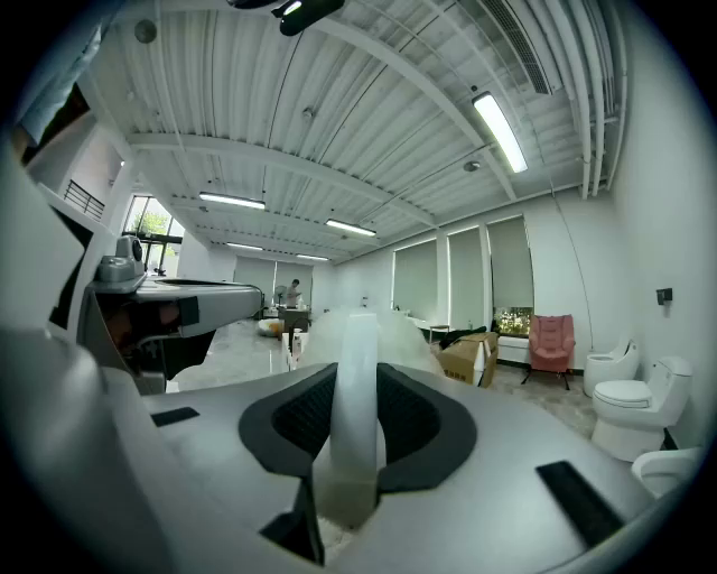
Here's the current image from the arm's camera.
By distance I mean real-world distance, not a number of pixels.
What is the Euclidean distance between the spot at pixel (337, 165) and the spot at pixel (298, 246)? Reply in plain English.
The spot at pixel (337, 165) and the spot at pixel (298, 246) sit about 360 cm from each other.
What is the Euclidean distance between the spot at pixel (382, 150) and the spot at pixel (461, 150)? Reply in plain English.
The spot at pixel (382, 150) and the spot at pixel (461, 150) sit about 101 cm from each other.
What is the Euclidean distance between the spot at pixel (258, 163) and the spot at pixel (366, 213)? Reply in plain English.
The spot at pixel (258, 163) and the spot at pixel (366, 213) sit about 229 cm from each other.
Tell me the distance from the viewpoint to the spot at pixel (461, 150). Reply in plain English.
The photo places the spot at pixel (461, 150) at a depth of 163 cm.
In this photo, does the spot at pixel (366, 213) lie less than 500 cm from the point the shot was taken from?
Yes.
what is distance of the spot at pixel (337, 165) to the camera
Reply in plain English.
The spot at pixel (337, 165) sits 215 cm from the camera.
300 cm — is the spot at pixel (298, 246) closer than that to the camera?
No.
